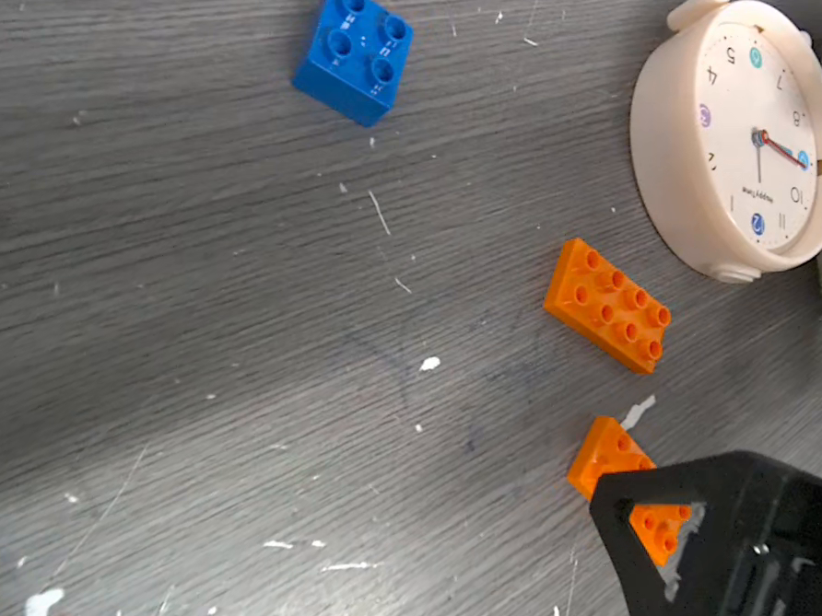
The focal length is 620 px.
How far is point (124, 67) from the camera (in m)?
0.19
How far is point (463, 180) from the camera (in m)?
0.25
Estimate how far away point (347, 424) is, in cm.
21.8
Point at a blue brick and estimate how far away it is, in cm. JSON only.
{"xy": [351, 69], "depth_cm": 20.7}
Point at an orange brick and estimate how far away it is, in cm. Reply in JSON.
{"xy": [597, 299], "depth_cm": 27.1}
